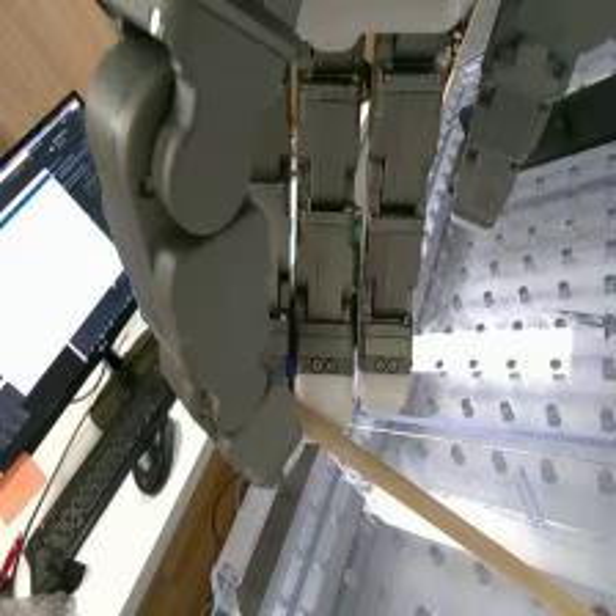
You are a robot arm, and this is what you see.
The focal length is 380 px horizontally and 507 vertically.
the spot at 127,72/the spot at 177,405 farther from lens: the spot at 177,405
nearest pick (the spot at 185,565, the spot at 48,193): the spot at 48,193
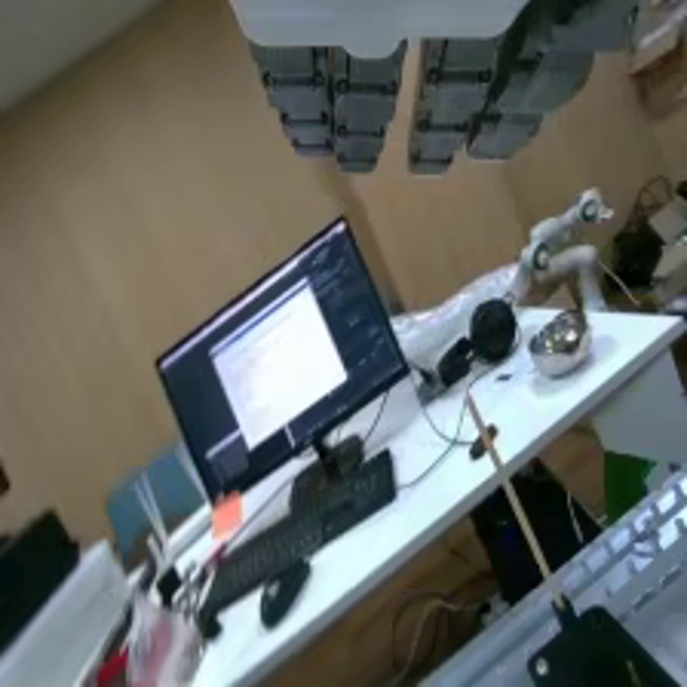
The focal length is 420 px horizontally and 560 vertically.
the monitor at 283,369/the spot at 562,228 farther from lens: the spot at 562,228
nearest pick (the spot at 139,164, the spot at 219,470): the spot at 219,470
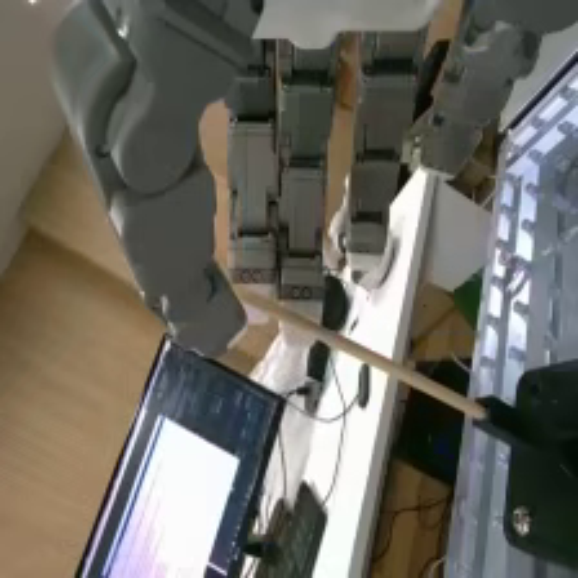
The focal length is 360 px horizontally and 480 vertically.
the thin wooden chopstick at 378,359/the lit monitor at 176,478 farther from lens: the lit monitor
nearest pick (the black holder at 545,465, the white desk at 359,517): the black holder
